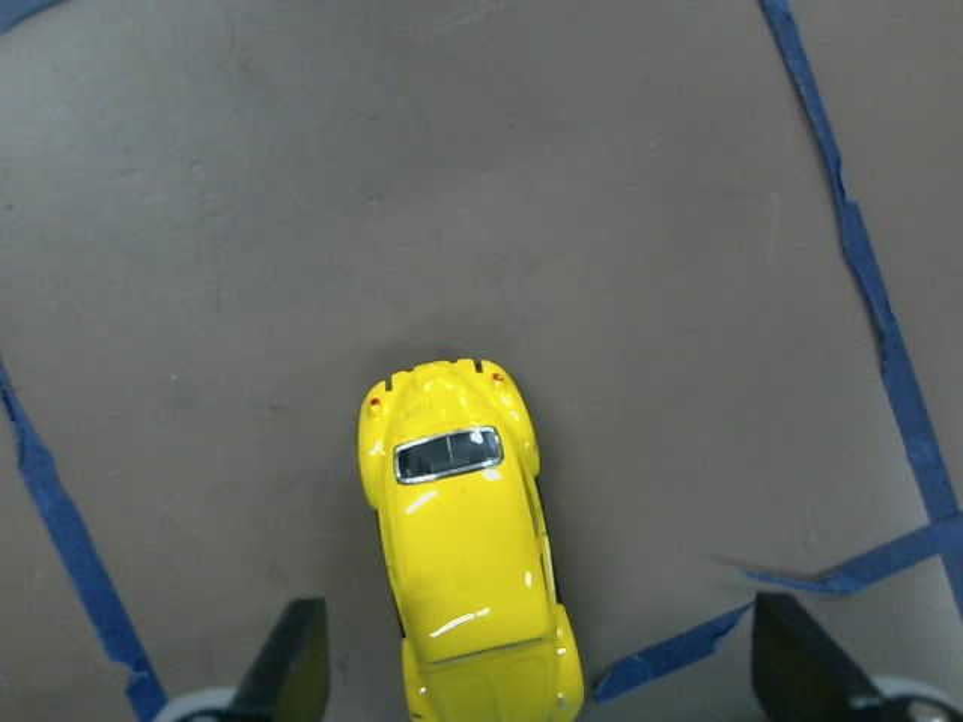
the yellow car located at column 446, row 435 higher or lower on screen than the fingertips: higher
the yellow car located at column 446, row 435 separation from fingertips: 4.8 centimeters
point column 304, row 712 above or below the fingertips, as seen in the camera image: below
